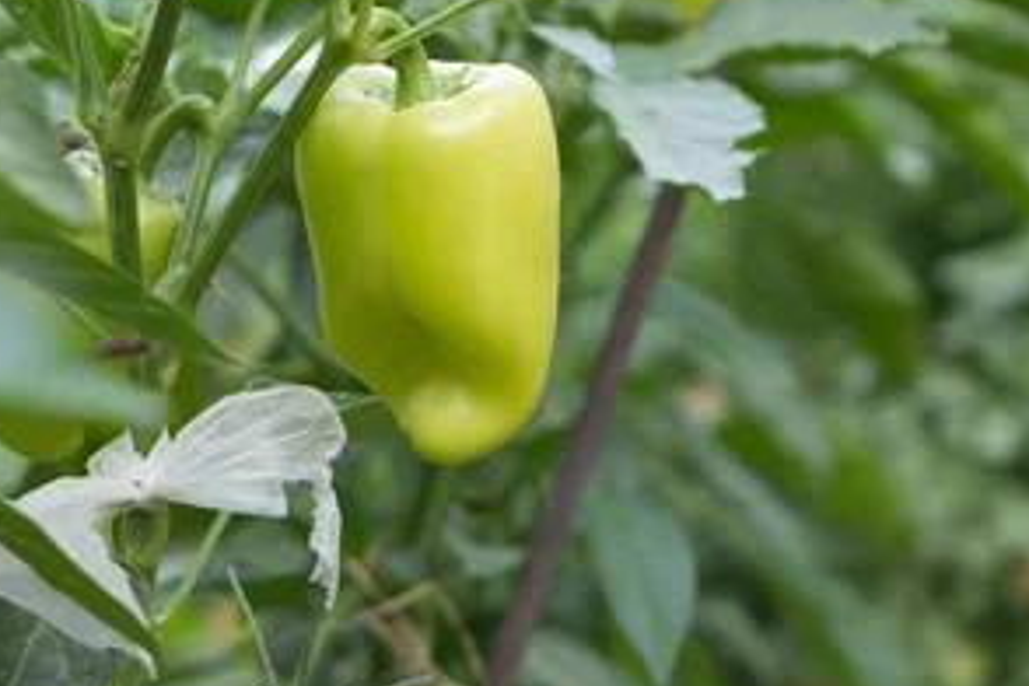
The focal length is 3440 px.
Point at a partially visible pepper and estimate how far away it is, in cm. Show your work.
Location: (439, 246)
Edges: (414, 68), (467, 460)
Apparent size = √((467 - 414)² + (460 - 68)²) = 396 px
Actual size ≈ 9.2 cm
Distance = focal length × actual size / apparent size = 3440 × 9.2 / 396 = 79.9 cm
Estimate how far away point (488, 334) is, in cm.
80.7
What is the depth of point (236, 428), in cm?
76.6
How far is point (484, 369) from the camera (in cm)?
81.6
